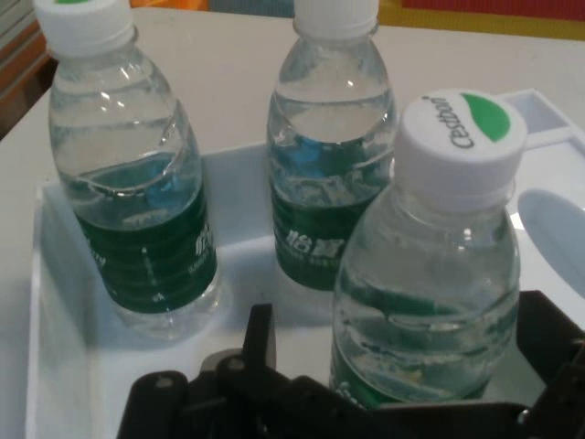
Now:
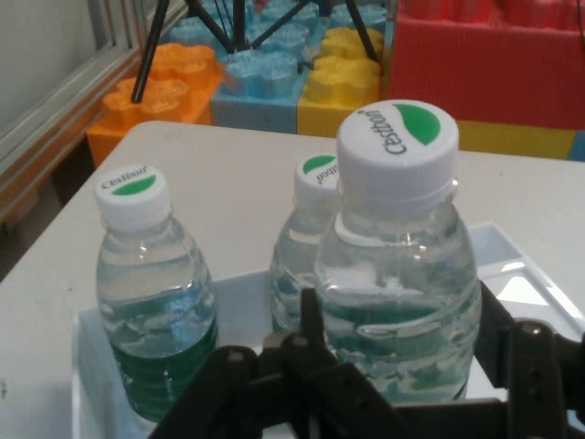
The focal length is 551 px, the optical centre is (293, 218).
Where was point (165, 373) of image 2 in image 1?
[144, 250]
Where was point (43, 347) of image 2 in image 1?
[16, 240]
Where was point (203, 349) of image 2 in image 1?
[189, 225]
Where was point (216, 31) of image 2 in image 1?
out of view
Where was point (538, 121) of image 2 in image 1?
[570, 14]
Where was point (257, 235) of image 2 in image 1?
[257, 124]
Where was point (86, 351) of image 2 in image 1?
[54, 233]
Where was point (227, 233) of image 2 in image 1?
[223, 123]
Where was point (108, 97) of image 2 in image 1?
out of view
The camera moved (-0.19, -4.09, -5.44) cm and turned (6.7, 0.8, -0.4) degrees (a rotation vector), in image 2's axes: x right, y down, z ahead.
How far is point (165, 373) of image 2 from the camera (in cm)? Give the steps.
Match in image 1: (144, 250)
Lens distortion: small
Corrected for the turn = (144, 250) rotated by (-6.7, -0.8, 0.4) degrees = (133, 315)
Parallax in y = 315 - 373 = -58 px
Pixels from centre = 315 - 218 = 97 px
Depth = (focal length · move down - pixels from centre · move ahead) / parallax = (551 · (-4.09) - 97 · (-5.44)) / (-58) = (-2253.59 - (-527.68)) / (-58) = -1725.91 / (-58) = 29.8 cm
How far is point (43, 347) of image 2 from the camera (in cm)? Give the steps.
Match in image 1: (16, 240)
Lens distortion: small
Corrected for the turn = (16, 240) rotated by (-6.7, -0.8, 0.4) degrees = (3, 304)
Parallax in y = 304 - 347 = -43 px
Pixels from centre = 304 - 218 = 86 px
Depth = (focal length · move down - pixels from centre · move ahead) / parallax = (551 · (-4.09) - 86 · (-5.44)) / (-43) = (-2253.59 - (-467.84)) / (-43) = -1785.75 / (-43) = 41.5 cm
